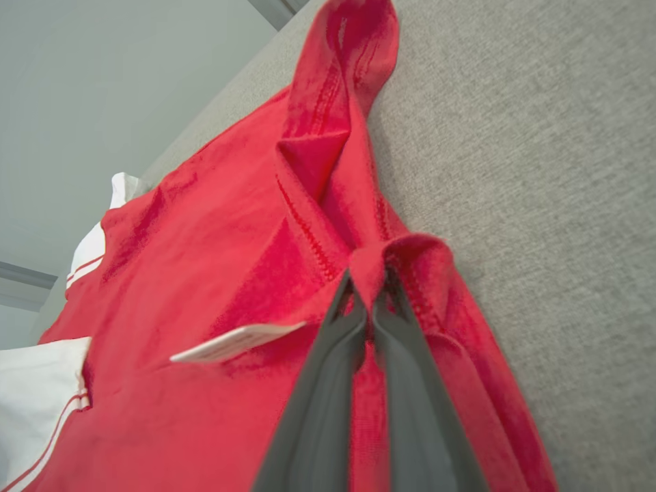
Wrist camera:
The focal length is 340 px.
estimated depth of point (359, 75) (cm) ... 15.7
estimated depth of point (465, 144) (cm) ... 11.9
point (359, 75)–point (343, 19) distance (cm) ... 3.1
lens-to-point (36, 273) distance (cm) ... 100.8
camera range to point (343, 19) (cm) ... 16.1
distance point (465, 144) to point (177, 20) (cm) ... 62.3
